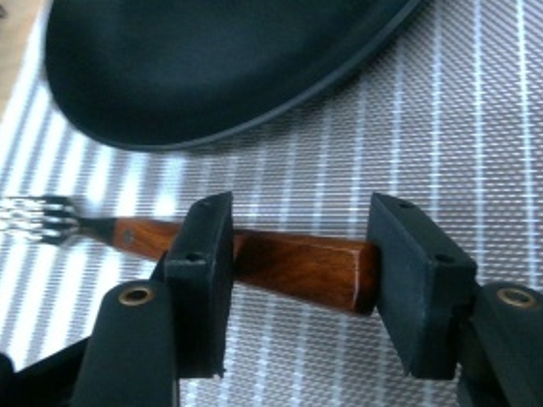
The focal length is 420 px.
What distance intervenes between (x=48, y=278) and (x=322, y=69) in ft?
0.514

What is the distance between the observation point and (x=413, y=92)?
0.148 metres

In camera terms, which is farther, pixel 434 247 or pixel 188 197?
pixel 188 197

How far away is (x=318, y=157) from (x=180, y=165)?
6.4 cm

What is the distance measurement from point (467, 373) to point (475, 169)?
0.256 feet

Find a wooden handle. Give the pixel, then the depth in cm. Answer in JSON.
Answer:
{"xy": [304, 268], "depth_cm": 10.0}

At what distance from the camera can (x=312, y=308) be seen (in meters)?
0.137

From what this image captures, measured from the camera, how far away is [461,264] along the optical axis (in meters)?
0.072

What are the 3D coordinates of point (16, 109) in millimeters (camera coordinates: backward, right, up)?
(-255, -160, 59)

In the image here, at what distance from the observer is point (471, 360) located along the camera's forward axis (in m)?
0.070

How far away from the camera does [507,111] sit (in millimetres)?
133

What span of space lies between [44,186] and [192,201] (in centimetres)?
9.9

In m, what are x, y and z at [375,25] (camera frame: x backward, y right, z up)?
(-0.135, 0.033, 0.057)

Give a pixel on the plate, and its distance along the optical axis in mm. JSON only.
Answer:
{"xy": [217, 48], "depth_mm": 185}

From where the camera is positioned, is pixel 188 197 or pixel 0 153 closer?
pixel 188 197

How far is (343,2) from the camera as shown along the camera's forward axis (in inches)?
6.39

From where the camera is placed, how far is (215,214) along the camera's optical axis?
9.5 cm

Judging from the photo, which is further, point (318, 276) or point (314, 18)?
point (314, 18)

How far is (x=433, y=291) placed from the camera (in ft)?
0.240
